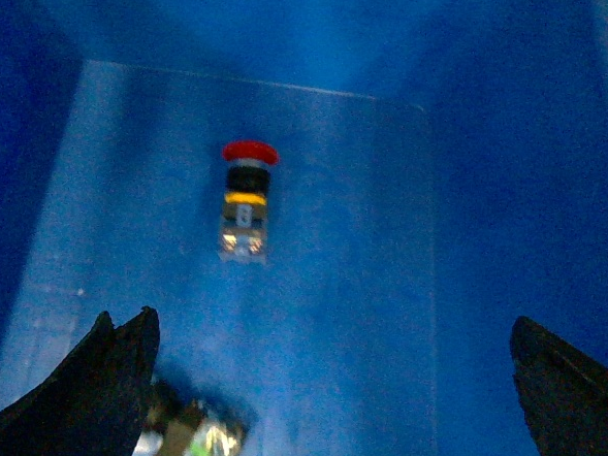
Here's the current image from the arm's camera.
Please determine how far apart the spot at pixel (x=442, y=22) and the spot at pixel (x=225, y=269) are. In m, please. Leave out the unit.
0.225
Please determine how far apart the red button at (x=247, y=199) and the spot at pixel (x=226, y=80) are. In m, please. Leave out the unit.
0.118
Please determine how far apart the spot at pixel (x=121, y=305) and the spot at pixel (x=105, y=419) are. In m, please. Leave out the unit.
0.212
